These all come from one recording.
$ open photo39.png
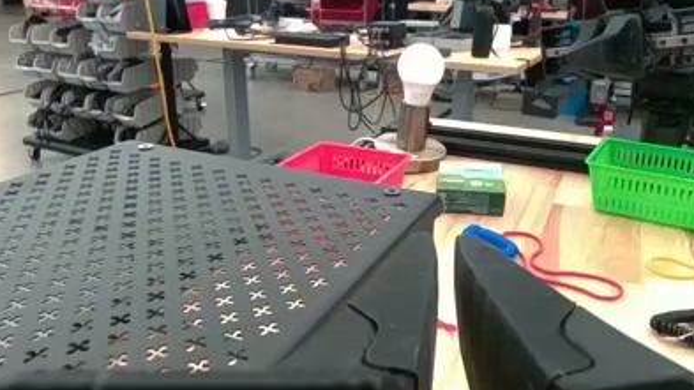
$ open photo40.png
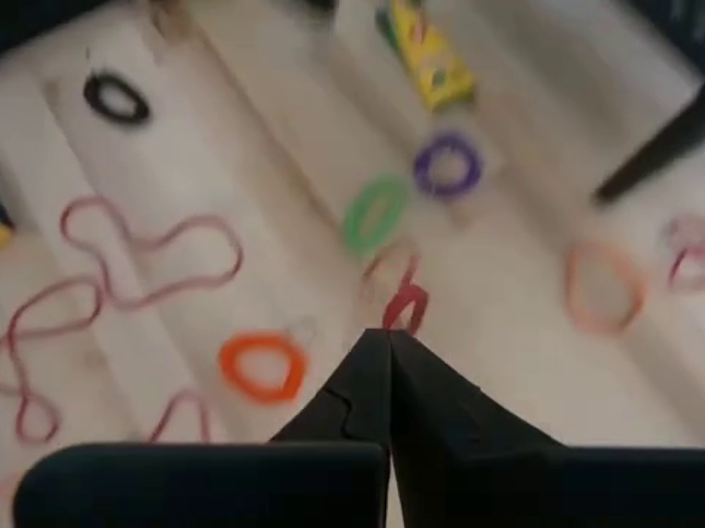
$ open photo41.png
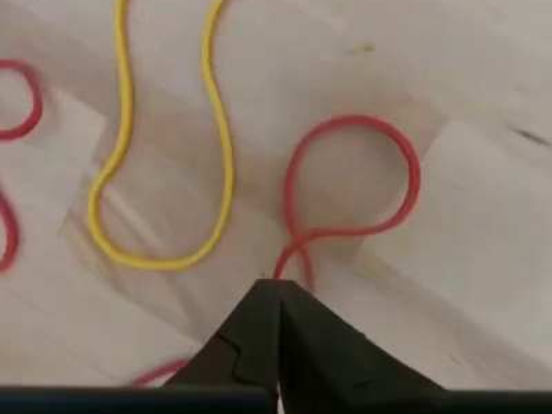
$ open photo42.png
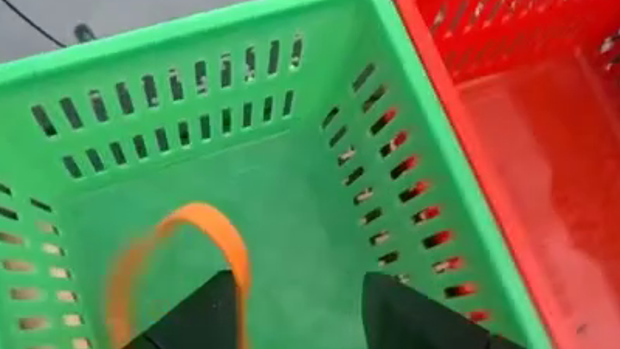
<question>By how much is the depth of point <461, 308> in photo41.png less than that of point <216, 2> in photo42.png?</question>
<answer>1.19 m.</answer>
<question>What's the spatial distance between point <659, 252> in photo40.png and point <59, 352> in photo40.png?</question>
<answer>Approx. 0.43 m.</answer>
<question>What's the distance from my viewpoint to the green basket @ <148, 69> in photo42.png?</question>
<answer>Approx. 0.12 m.</answer>
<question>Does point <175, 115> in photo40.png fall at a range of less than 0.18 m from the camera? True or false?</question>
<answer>False.</answer>
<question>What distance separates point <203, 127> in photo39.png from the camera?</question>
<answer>Approx. 3.66 m.</answer>
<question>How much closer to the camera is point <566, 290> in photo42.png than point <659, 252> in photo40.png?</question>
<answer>0.16 m.</answer>
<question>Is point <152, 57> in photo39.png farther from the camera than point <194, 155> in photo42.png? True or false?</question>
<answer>True.</answer>
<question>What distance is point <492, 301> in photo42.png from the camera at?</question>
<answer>Approx. 0.12 m.</answer>
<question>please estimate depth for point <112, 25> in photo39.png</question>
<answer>Approx. 2.73 m.</answer>
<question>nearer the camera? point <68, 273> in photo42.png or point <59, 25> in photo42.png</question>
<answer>Point <68, 273> in photo42.png.</answer>
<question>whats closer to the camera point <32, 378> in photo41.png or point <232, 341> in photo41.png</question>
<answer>Point <232, 341> in photo41.png.</answer>
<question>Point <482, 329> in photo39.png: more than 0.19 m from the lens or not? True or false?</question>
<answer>False.</answer>
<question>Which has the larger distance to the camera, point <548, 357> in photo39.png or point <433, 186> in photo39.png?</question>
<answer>Point <433, 186> in photo39.png.</answer>
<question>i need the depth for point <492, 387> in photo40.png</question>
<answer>Approx. 0.31 m.</answer>
